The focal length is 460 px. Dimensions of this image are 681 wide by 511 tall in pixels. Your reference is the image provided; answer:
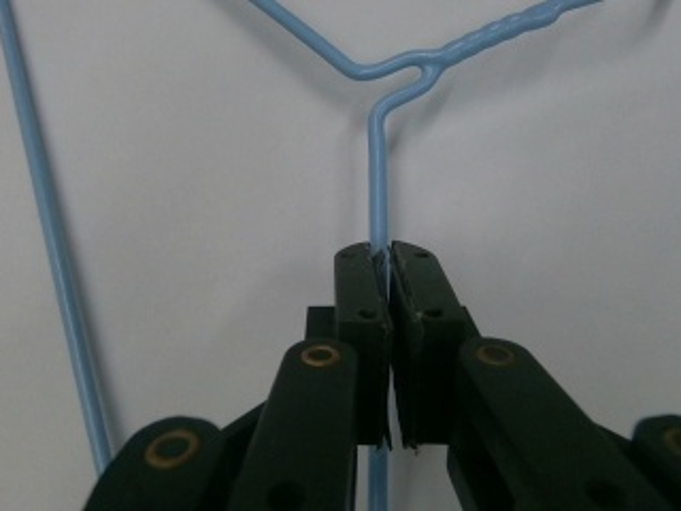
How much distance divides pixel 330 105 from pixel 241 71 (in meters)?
0.030

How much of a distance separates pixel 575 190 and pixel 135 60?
134 millimetres

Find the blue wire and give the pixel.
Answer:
(375, 169)

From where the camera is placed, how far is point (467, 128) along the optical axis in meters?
0.125

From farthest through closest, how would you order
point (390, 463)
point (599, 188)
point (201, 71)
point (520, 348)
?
point (201, 71)
point (599, 188)
point (390, 463)
point (520, 348)

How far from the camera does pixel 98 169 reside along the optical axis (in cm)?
13.6

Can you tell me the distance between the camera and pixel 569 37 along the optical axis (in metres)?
0.127

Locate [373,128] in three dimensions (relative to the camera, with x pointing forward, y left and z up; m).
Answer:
(0.125, -0.009, 0.034)

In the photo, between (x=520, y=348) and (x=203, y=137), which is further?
(x=203, y=137)

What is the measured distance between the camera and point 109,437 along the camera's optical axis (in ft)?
0.391

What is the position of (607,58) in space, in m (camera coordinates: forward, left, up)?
(0.125, -0.072, 0.053)

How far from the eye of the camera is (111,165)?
136 mm

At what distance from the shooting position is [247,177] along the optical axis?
0.130m

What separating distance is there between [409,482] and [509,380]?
0.144 feet

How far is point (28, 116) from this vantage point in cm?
14.3

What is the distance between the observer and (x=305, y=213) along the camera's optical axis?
12.5 centimetres

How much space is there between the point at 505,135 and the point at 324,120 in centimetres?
4.9
